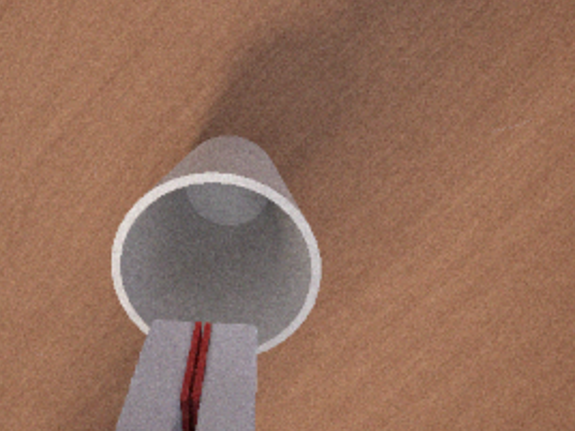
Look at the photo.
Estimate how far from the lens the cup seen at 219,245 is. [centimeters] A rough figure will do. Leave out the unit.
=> 25
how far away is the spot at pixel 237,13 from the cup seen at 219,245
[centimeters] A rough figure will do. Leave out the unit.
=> 11
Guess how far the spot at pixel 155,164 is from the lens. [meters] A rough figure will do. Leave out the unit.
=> 0.26
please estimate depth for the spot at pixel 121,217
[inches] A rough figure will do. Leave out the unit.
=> 11
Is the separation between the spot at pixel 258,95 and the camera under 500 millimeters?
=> yes
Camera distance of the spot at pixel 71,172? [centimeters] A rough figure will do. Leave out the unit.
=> 26
